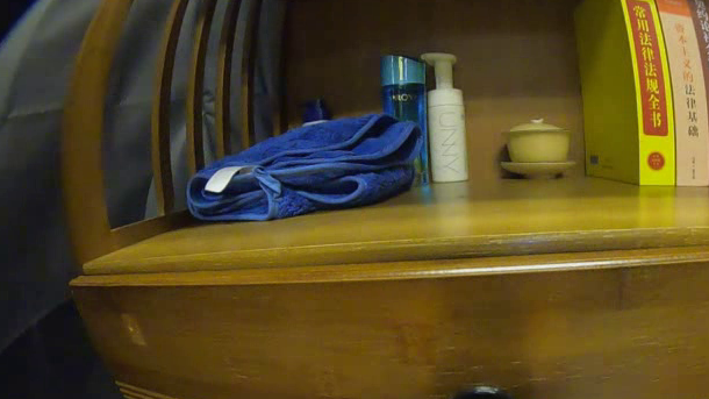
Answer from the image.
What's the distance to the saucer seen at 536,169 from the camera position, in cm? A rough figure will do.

41 cm.

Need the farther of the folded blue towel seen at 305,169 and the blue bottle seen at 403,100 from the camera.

The blue bottle.

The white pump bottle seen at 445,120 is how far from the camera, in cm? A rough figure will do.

48 cm.

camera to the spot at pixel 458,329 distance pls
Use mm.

138 mm.

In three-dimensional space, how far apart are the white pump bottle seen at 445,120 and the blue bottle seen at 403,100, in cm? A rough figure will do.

6 cm.

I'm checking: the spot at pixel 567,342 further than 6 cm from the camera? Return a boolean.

True

